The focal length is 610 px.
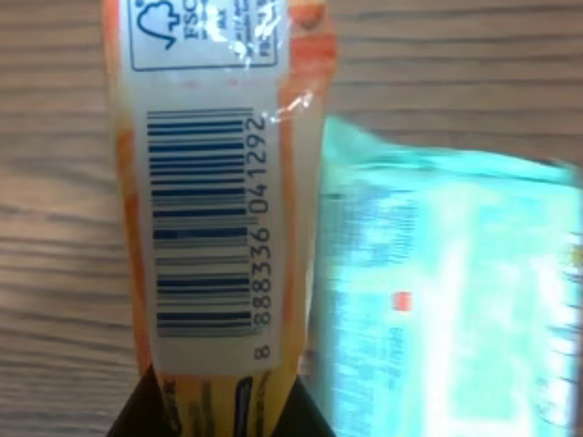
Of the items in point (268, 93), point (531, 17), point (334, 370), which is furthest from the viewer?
point (531, 17)

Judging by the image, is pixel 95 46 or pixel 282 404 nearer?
pixel 282 404

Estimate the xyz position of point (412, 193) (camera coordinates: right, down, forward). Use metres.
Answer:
(0.031, -0.007, 0.164)

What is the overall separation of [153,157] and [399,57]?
141 millimetres

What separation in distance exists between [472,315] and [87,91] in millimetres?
126

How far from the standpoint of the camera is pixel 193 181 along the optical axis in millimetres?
68

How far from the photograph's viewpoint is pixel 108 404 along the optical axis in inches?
7.03

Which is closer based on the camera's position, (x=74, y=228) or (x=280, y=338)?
(x=280, y=338)

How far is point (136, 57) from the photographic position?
2.57 inches

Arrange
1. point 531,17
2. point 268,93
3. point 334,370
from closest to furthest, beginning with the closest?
point 268,93 < point 334,370 < point 531,17

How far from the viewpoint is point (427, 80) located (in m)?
0.193

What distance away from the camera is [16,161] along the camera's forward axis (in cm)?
17.5

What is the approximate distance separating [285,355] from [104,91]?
0.127m

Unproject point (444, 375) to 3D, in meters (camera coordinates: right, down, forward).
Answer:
(0.039, 0.041, 0.168)

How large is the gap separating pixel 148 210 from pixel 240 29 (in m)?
0.023

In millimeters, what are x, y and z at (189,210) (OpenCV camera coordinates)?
(-12, -1, 69)

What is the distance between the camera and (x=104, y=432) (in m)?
0.178

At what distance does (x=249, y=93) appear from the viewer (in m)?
0.068

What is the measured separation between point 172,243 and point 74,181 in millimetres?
120

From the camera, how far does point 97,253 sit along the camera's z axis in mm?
178

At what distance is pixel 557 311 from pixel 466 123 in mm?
62

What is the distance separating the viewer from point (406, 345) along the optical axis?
166 mm

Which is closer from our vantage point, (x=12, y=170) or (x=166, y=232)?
(x=166, y=232)
